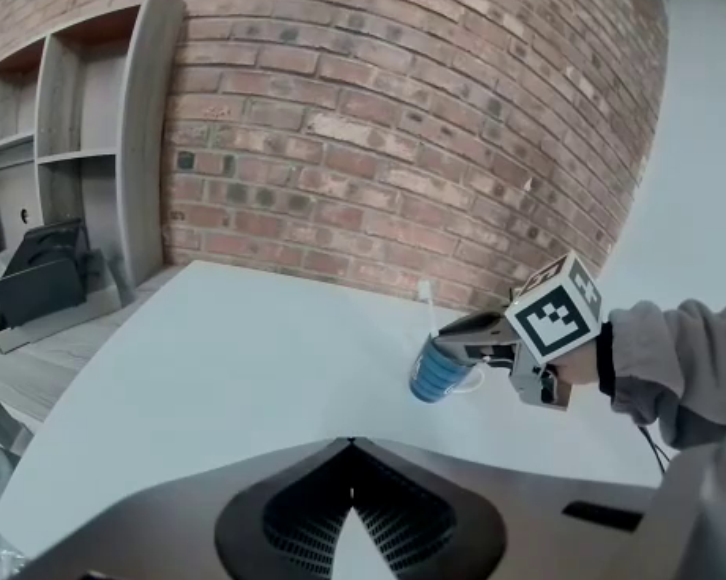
Where in the image do you see a blue cup, and how far from the camera (in centimetres)? Don't guess: give None if it isn't shown.
x=442, y=374, 28.6 cm
Which object lies further away from the lens, point x=485, y=265 or point x=322, y=407?
Point x=485, y=265 is further.
Distance of point x=324, y=230 from camera < 90 cm?
yep
